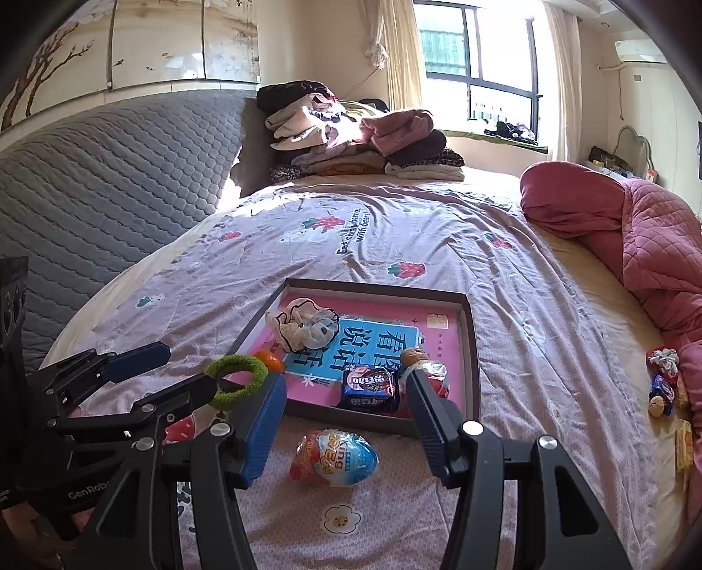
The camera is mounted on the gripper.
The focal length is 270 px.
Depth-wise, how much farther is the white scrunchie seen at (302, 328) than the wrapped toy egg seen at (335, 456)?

It's 13.7 centimeters farther away.

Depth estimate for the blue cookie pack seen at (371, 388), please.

Looks like 27.0 centimeters.

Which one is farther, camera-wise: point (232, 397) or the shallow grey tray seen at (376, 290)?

Farther: the shallow grey tray seen at (376, 290)

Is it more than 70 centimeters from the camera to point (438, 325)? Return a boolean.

False

